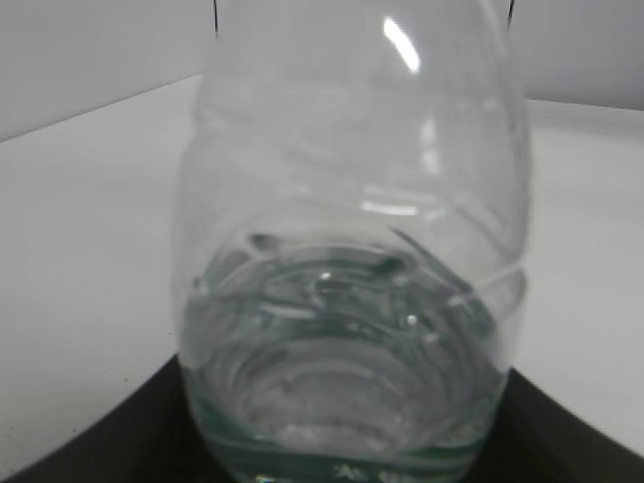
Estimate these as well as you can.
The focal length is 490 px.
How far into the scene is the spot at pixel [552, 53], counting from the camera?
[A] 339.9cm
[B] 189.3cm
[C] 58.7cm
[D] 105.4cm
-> [C]
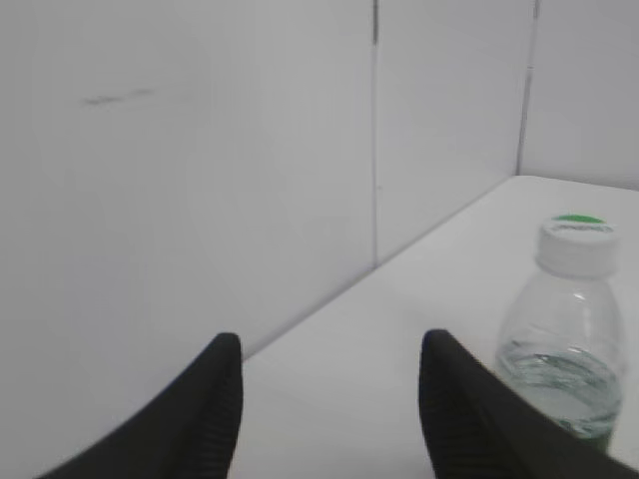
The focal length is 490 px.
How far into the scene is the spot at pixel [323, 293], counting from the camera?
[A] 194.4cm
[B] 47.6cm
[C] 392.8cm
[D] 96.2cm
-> [B]
